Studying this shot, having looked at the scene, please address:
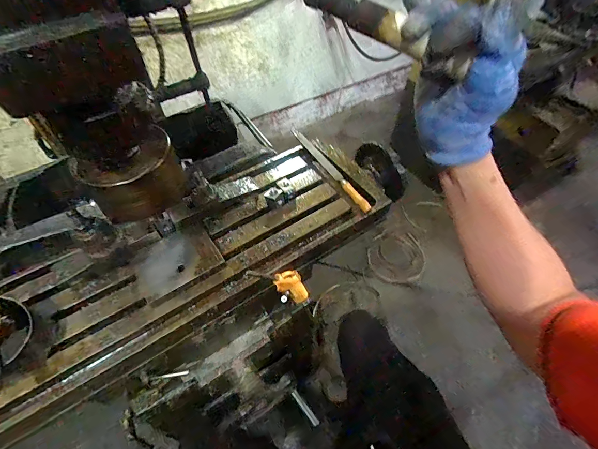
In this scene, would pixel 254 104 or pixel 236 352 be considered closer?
pixel 236 352

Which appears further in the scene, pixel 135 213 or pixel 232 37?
pixel 232 37

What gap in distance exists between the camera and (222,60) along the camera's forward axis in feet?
5.26

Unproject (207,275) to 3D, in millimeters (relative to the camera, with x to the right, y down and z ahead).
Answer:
(-147, 82, 512)

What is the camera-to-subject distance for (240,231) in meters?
0.57

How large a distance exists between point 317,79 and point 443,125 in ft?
6.18

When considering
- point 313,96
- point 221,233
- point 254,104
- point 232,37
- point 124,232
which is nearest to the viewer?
point 124,232

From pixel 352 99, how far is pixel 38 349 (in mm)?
2158

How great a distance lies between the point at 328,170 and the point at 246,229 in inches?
8.57

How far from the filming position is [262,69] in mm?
1731

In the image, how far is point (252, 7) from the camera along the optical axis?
1.48m

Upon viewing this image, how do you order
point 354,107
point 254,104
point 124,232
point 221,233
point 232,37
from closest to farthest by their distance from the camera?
point 124,232 < point 221,233 < point 232,37 < point 254,104 < point 354,107

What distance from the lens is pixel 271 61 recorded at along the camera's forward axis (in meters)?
1.72

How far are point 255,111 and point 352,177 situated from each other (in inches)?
54.34

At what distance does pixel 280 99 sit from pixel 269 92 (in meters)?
0.09

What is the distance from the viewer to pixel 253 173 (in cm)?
66.2

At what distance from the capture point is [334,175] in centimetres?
65.6

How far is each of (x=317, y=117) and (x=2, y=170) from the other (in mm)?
1683

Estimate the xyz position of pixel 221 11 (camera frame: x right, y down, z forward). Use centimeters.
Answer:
(-35.0, -96.4, 144.7)

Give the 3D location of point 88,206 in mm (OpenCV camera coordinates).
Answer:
(-306, -27, 464)

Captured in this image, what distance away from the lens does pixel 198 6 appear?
140.1cm

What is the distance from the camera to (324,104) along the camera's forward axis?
211.3 centimetres

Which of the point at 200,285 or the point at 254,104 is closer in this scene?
the point at 200,285
